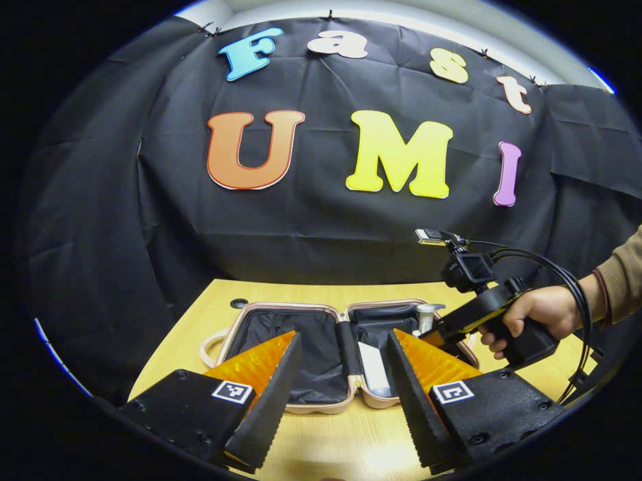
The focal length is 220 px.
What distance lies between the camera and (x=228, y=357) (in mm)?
316

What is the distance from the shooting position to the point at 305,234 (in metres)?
0.670

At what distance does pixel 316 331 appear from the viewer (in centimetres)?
42.6

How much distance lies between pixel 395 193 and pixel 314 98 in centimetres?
43.1

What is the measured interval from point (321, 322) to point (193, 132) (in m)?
0.748

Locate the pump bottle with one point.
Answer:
(427, 315)

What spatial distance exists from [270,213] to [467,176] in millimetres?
664

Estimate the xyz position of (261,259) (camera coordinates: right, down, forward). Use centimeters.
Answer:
(-19.2, 6.9, 69.2)

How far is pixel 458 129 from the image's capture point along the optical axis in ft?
1.807

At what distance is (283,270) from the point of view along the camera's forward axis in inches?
27.75

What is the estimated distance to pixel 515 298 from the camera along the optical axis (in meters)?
0.159

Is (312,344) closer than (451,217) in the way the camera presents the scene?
Yes

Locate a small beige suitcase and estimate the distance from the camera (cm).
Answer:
(323, 406), 23.5 cm

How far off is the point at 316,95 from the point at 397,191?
1.418 feet

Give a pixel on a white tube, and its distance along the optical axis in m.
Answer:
[374, 372], 0.329 m

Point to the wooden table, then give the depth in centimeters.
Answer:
[182,346], 35.4 centimeters

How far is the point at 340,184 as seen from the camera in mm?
622

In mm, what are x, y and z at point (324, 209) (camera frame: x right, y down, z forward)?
(9, -104, 646)

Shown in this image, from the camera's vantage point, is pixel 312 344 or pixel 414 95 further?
pixel 414 95

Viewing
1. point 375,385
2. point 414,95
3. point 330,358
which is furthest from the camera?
point 414,95

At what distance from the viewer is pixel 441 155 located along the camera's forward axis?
0.577 m
